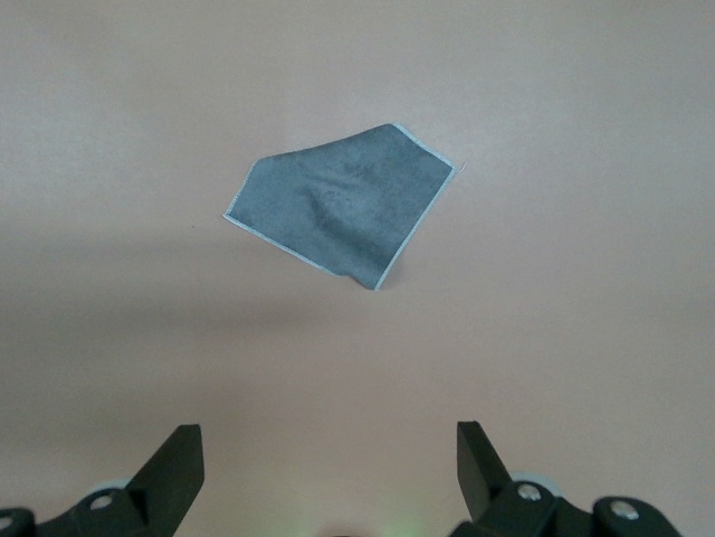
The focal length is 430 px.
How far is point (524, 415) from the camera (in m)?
0.67
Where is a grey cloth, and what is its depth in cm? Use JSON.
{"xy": [341, 204], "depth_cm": 60.2}
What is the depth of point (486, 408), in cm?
66.6
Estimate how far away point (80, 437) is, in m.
0.66
